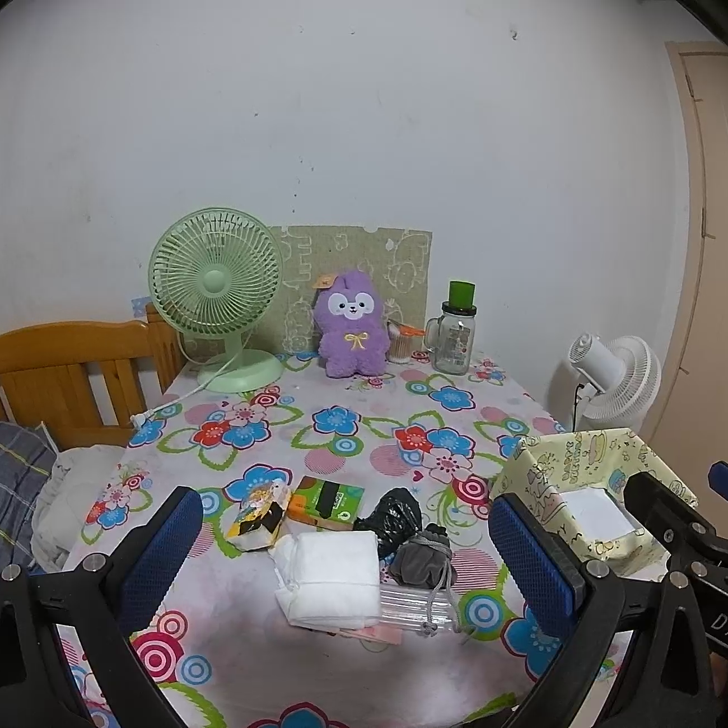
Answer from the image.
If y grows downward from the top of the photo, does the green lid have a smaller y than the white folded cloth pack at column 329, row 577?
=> yes
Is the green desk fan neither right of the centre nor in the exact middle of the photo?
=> yes
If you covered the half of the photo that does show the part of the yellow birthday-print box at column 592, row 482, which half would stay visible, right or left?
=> left
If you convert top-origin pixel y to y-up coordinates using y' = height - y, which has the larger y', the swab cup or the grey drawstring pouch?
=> the swab cup
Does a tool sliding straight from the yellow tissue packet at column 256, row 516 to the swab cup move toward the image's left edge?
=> no
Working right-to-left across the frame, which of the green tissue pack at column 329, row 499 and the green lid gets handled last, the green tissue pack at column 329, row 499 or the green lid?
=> the green tissue pack
